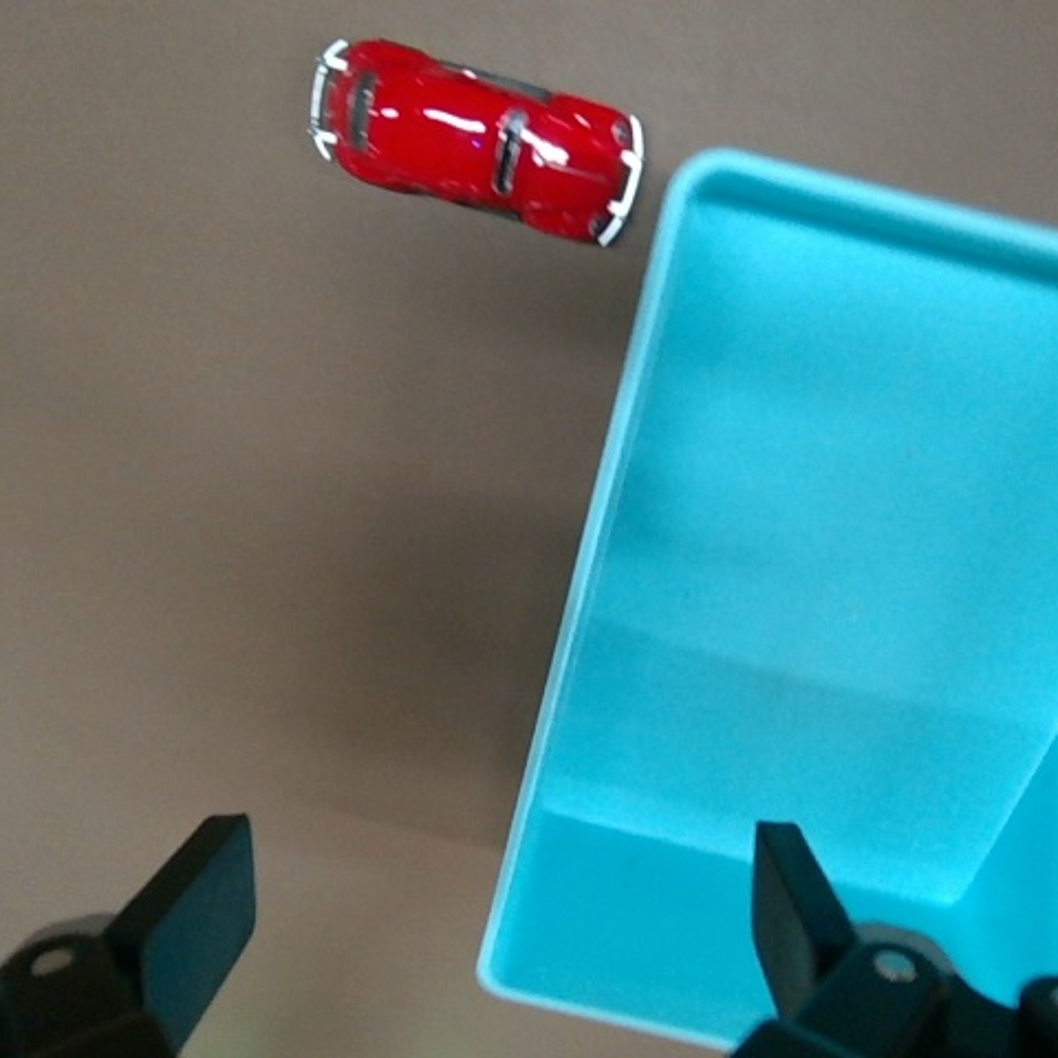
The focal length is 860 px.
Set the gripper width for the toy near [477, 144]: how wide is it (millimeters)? 42 mm
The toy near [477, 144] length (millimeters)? 120 mm
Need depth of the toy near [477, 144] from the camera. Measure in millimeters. 281 mm
